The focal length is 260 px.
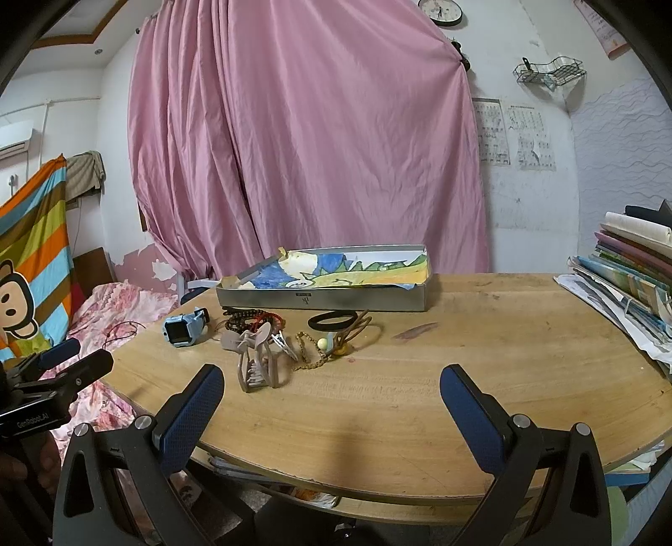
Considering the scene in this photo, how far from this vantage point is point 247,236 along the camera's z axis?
978mm

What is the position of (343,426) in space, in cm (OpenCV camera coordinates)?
(0.8, 9.9, 17.3)

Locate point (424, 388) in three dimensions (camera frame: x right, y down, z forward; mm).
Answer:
(77, 80, 197)

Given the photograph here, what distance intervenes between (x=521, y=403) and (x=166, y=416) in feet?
0.741

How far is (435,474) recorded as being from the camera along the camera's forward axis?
12.1 centimetres

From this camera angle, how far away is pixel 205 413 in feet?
0.267

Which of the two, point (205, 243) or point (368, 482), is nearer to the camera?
point (368, 482)

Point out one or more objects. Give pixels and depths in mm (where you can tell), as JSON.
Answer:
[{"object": "metal tray", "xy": [323, 296], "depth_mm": 350}, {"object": "brassy chain", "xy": [308, 352]}, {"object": "black elastic band", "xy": [333, 321]}, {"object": "wooden table", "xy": [420, 403], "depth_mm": 181}]

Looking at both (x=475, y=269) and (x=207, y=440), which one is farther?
(x=475, y=269)

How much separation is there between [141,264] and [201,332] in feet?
6.267

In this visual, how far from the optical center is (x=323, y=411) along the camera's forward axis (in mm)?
191

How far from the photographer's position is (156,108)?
3.177 feet

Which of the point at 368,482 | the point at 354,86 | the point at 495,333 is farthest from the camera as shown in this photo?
the point at 354,86

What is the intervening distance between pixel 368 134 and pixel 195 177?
73.2 cm

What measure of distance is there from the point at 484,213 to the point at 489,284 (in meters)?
0.564

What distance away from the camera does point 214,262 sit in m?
0.928

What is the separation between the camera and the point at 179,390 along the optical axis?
0.224 m

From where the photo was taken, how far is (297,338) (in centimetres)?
30.1
